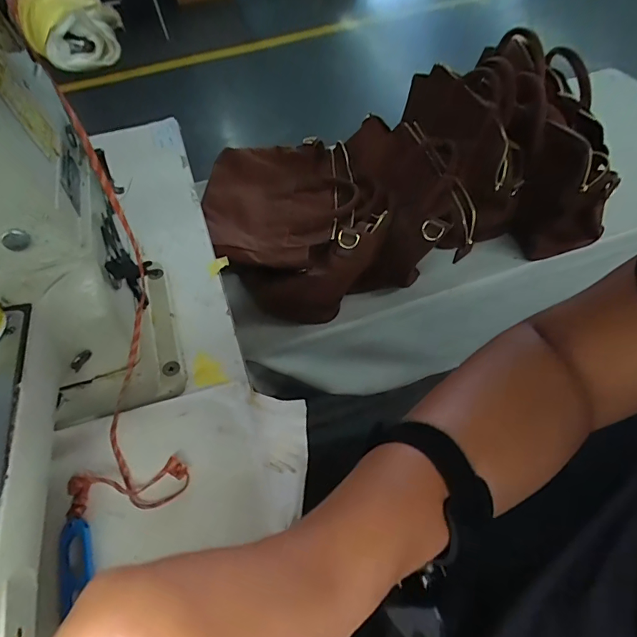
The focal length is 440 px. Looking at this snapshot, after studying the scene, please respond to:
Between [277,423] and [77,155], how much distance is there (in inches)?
10.45

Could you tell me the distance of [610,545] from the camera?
0.381 meters

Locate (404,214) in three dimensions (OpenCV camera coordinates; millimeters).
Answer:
(122, -150, 645)

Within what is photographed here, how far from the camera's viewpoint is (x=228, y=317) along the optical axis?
44.0 cm

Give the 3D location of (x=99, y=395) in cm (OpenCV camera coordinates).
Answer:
(-17.6, 6.2, 34.5)

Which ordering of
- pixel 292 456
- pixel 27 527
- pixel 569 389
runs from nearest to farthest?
1. pixel 27 527
2. pixel 569 389
3. pixel 292 456

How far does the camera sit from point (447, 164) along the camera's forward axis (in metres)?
0.676

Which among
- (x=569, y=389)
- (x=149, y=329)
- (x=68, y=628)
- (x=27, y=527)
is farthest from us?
(x=149, y=329)

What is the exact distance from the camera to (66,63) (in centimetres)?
19.7

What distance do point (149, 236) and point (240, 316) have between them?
0.814ft

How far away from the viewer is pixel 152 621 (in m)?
0.141

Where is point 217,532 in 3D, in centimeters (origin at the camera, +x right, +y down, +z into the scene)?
(-7.1, 14.9, 30.8)

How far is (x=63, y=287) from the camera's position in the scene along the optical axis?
26.7 cm

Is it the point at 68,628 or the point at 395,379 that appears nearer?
the point at 68,628

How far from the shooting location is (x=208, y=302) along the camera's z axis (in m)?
0.451

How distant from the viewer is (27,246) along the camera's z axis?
0.827ft

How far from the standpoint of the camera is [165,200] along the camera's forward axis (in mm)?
544

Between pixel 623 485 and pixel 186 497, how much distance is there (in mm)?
356

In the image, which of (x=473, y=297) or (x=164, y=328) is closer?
(x=164, y=328)

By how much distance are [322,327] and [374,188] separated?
0.259 meters

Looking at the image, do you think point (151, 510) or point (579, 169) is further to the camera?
point (579, 169)

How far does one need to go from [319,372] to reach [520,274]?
1.225ft

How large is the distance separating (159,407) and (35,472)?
143 millimetres
